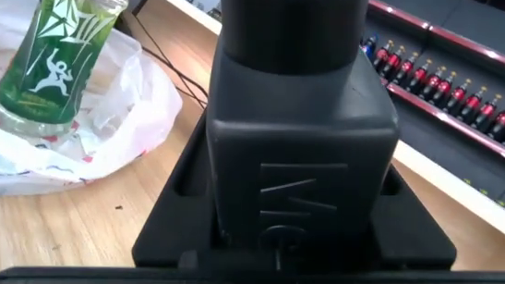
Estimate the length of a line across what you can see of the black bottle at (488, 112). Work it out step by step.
Actual span ≈ 22.5 cm
Edges: (478, 129), (499, 94)
Span in pixels = √((499 − 478)² + (129 − 94)²) = 41 px
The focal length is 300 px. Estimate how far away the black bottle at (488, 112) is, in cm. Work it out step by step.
Distance from the camera = focal length × actual span ÷ span in pixels = 300 × 22.5 ÷ 41 = 164.6 cm
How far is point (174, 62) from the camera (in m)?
0.69
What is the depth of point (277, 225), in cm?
7.0
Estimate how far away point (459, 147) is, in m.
1.71
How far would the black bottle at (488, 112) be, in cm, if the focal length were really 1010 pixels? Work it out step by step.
Distance from the camera = focal length × actual span ÷ span in pixels = 1010 × 22.5 ÷ 41 = 554.3 cm
